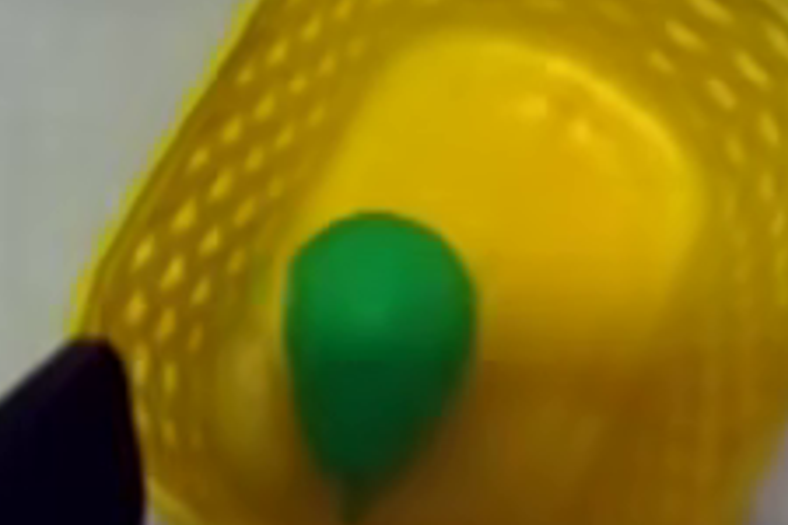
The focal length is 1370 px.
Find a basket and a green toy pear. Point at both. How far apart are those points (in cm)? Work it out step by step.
Basket: at (527, 68), depth: about 46.4 cm
Green toy pear: at (379, 288), depth: about 39.1 cm
Offset across the image: about 7.7 cm
Depth offset = 46.4 - 39.1 = 7.3 cm
Straight-line distance = sqrt(offset across the image^2 + depth offset^2) = sqrt(7.7^2 + 7.3^2) = 10.6 cm
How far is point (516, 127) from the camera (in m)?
0.460
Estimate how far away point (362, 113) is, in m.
0.453
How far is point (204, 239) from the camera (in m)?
0.384
